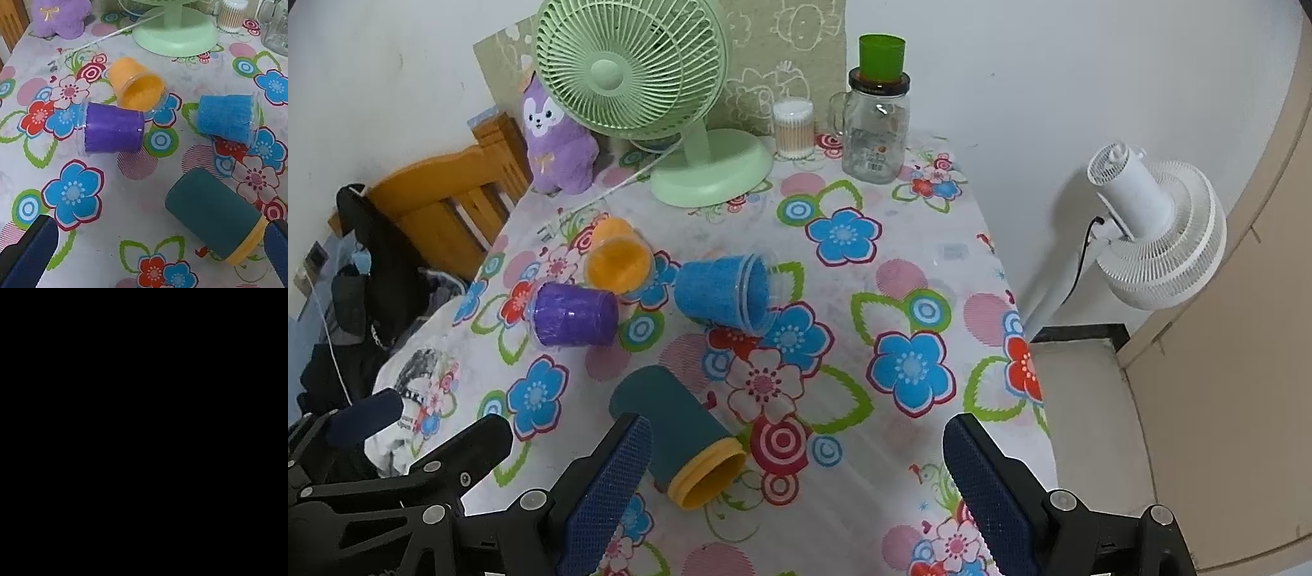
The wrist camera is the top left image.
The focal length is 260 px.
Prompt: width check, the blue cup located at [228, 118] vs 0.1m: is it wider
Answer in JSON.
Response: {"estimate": false}

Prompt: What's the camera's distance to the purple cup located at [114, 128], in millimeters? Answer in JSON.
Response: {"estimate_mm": 308}

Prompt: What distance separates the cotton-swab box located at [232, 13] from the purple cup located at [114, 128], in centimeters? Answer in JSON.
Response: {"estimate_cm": 37.1}

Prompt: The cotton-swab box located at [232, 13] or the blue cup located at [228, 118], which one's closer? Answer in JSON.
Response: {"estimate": "blue cup"}

